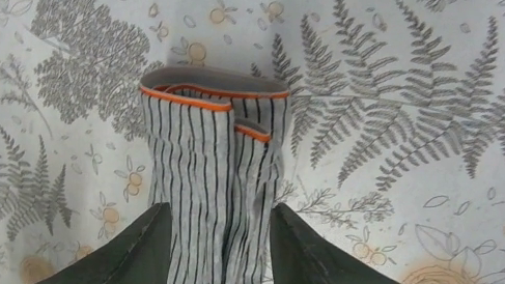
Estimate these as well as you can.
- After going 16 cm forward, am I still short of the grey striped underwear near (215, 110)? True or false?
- False.
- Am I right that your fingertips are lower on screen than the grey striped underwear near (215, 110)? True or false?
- True.
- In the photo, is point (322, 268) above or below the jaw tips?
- Below.
